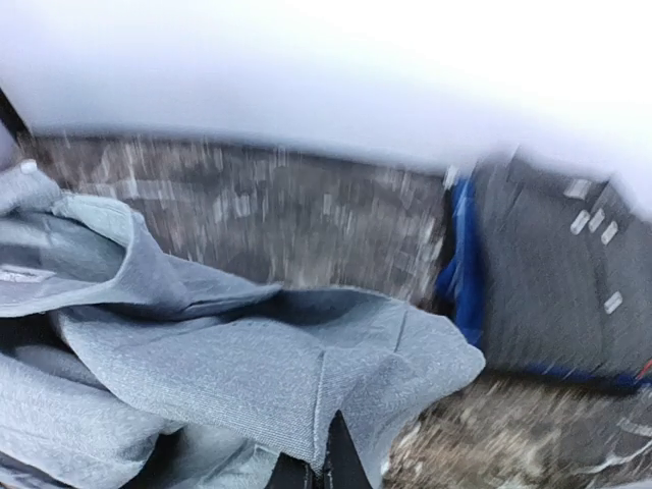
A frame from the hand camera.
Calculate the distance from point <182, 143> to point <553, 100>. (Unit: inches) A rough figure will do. ~18 in.
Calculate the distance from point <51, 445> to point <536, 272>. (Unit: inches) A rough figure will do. ~13 in.
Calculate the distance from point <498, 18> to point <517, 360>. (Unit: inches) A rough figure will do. ~12 in.
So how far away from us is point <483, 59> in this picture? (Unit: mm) ~290 mm.
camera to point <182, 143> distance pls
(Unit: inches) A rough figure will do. ~17 in.
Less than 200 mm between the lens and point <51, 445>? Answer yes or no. Yes.
